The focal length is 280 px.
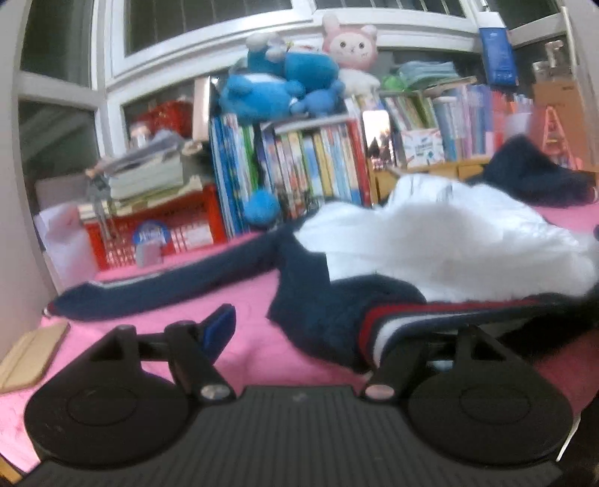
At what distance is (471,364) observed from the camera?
62mm

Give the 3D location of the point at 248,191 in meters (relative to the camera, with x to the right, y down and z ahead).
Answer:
(-0.112, -0.112, 0.605)

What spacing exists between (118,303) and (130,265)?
0.264 metres

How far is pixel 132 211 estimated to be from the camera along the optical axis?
1.635 feet

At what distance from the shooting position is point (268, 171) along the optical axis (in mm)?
624

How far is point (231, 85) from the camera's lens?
52.1cm

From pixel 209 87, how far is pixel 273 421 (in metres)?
0.636

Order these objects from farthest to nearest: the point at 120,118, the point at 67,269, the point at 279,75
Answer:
1. the point at 120,118
2. the point at 279,75
3. the point at 67,269

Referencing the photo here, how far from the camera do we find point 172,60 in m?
0.648

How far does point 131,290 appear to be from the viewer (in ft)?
1.292

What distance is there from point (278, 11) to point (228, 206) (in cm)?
61.0

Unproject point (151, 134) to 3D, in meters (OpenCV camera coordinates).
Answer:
(-0.330, -0.242, 0.526)

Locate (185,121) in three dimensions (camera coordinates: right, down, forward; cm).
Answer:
(-25.8, -27.7, 55.5)

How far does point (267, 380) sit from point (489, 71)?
37.54 inches

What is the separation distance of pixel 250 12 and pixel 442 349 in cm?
106.0

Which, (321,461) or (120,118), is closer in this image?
(321,461)

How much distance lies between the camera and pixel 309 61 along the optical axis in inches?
21.79

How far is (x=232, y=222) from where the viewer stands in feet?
2.020

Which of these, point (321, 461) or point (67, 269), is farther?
point (67, 269)

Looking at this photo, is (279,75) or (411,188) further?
(279,75)

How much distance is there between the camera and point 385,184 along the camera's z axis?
2.052ft

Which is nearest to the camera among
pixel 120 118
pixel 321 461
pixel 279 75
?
pixel 321 461

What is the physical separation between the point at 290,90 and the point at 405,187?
35.0 centimetres
